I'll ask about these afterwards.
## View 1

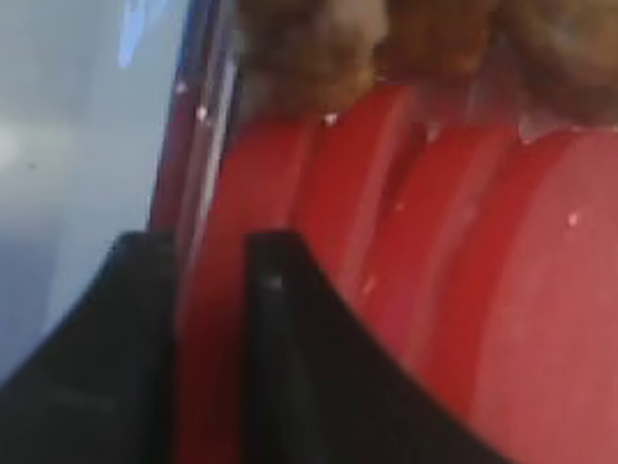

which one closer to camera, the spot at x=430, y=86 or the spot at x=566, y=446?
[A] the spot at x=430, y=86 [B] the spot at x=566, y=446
[A]

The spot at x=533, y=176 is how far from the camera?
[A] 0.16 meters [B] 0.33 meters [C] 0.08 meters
[A]

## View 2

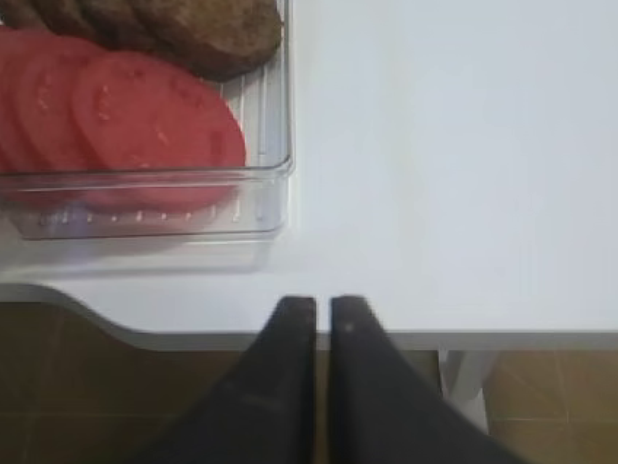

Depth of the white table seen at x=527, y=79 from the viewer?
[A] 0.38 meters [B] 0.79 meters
[A]

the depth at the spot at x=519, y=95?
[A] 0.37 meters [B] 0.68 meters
[A]

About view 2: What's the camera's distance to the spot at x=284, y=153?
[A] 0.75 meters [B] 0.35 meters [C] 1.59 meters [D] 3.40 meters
[B]

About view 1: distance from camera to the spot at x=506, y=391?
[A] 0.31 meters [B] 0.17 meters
[B]

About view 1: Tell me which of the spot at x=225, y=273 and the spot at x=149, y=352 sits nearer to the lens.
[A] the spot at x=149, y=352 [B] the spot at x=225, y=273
[A]

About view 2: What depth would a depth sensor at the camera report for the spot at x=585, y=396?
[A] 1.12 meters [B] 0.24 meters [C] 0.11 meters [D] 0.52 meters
[A]

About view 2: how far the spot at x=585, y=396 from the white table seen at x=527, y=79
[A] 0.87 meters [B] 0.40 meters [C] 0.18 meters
[A]

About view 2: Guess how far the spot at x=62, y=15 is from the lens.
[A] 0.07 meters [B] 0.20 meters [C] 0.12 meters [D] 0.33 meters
[D]

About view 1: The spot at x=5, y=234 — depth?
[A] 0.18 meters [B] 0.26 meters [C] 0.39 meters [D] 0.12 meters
[A]

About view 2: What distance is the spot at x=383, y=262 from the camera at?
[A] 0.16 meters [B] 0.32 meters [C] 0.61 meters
[B]

